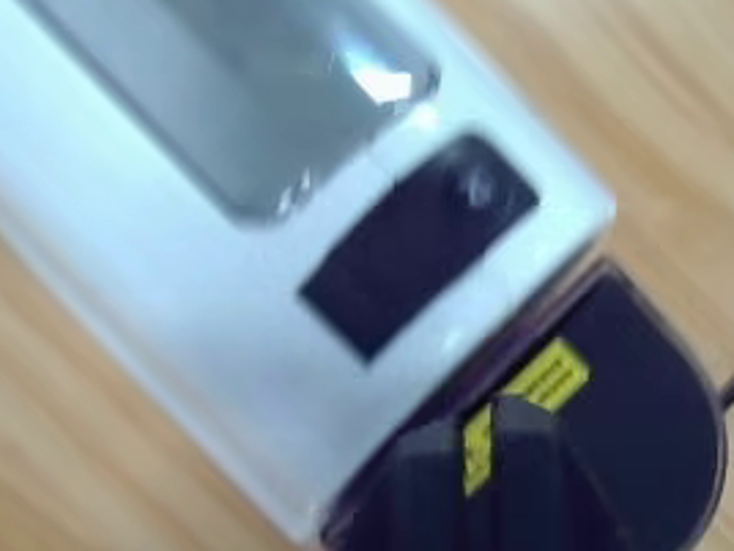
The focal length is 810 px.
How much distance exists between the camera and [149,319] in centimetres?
18.0

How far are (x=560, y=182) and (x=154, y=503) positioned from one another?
0.822ft

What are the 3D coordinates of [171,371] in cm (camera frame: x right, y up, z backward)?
(-4.3, -2.2, -18.7)

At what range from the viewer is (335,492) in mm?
166

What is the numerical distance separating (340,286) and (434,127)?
0.036 metres

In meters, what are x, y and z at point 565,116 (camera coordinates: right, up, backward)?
(0.099, 0.078, -0.424)

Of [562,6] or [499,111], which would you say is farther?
[562,6]

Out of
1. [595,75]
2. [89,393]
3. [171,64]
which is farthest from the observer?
[595,75]

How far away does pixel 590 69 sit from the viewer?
0.434 m

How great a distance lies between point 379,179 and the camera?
0.523 ft

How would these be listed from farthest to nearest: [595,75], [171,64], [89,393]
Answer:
1. [595,75]
2. [89,393]
3. [171,64]

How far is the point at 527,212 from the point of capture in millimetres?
161

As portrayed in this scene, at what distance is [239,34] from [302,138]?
23 mm

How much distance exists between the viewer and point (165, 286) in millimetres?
172

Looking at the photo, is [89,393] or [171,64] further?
[89,393]

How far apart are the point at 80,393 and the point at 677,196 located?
0.973 ft

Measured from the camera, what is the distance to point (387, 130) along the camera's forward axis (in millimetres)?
163

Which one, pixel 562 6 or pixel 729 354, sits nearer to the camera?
pixel 729 354

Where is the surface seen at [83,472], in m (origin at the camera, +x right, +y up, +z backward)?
(-0.120, -0.083, -0.350)

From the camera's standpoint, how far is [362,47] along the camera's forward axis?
0.559 feet

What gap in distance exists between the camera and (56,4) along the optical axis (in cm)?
17.4

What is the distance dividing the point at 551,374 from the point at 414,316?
61 mm

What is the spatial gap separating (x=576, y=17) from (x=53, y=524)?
348 millimetres
